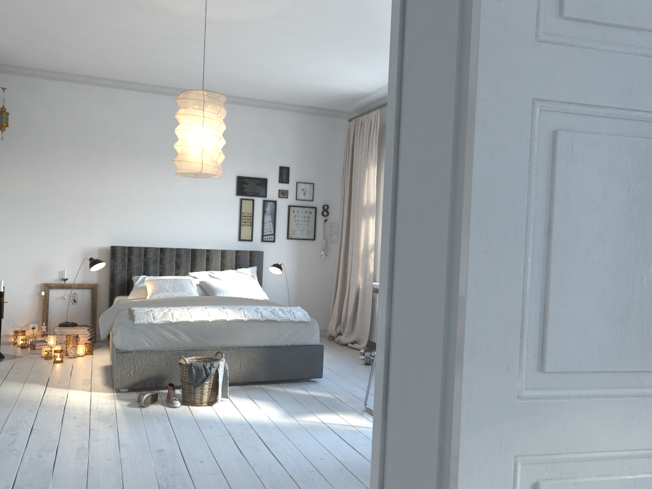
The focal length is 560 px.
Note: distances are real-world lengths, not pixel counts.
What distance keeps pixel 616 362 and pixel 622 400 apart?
0.08 metres

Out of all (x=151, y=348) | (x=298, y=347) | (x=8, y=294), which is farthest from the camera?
(x=8, y=294)

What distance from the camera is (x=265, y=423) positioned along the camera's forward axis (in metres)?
3.64

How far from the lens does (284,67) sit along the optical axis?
535 centimetres

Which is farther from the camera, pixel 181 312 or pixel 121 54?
pixel 121 54

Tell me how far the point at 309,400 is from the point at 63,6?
3407 millimetres

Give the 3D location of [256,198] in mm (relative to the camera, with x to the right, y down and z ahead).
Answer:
(-832, -667, 6740)

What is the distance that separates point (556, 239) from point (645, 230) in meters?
0.21

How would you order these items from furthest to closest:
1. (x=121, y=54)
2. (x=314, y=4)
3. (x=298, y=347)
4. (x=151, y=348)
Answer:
(x=121, y=54)
(x=298, y=347)
(x=151, y=348)
(x=314, y=4)

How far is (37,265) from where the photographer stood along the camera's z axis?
232 inches

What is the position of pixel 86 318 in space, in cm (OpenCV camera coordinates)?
(-258, 68, 609)

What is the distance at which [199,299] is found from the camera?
5.20 m

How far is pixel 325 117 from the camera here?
23.1ft

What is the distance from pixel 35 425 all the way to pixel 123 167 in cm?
342

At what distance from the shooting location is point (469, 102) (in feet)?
3.67

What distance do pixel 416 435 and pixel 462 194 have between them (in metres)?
0.54

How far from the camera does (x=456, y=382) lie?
1129mm

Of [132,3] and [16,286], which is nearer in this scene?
[132,3]

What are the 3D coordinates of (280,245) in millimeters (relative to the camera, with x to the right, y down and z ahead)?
(-554, -115, 6875)

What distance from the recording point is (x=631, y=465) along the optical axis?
47.7 inches

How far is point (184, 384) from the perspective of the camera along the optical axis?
3965 millimetres

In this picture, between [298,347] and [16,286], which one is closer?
[298,347]

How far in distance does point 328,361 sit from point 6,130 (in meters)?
4.02
